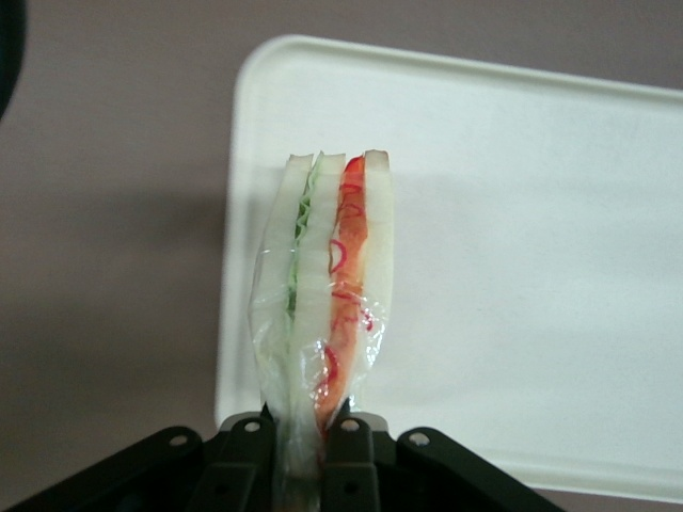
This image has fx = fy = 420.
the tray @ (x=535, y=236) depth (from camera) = 10.3 in
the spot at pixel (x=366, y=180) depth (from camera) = 6.5 in
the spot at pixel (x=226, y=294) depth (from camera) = 10.7 in
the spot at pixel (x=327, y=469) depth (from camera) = 3.6 in
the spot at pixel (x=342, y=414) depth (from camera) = 5.0 in
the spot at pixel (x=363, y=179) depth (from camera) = 6.5 in
